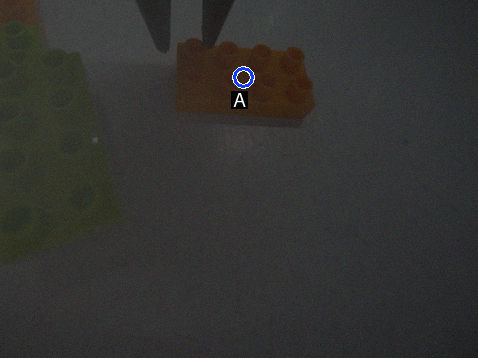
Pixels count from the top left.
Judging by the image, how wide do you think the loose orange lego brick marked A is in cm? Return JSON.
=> {"value_cm": 3.2}
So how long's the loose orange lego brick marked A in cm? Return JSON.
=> {"value_cm": 6.2}
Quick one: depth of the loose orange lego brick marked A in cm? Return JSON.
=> {"value_cm": 9.9}
